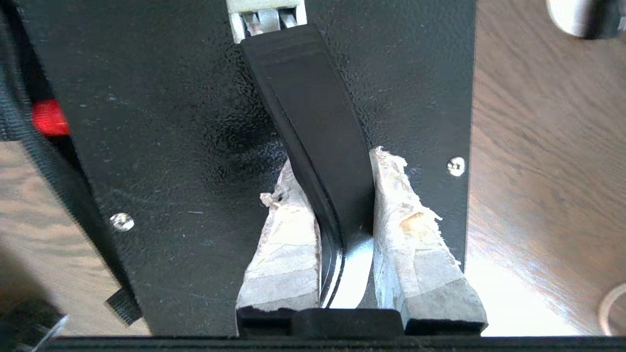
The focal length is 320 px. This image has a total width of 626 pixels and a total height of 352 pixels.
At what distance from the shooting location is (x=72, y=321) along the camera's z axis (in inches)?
17.07

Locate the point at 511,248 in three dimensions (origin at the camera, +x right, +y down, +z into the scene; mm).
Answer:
(305, 111, 491)

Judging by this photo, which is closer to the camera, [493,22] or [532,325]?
[493,22]

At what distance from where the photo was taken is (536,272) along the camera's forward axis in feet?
1.666

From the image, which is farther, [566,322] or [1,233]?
[566,322]

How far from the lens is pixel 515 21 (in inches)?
15.57

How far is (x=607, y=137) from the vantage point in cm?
43.6

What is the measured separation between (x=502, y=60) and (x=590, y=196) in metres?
0.249

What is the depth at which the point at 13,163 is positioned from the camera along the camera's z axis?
1.235 ft

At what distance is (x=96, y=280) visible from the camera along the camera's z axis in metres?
0.425

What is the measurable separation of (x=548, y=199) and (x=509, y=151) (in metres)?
0.103

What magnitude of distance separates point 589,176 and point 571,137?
71mm

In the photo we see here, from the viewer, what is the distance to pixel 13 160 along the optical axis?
0.375 m

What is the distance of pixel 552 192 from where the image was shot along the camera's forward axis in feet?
1.502

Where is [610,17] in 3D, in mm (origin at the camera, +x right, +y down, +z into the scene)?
(351, -191, 376)

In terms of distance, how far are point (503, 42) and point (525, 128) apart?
12.0 cm
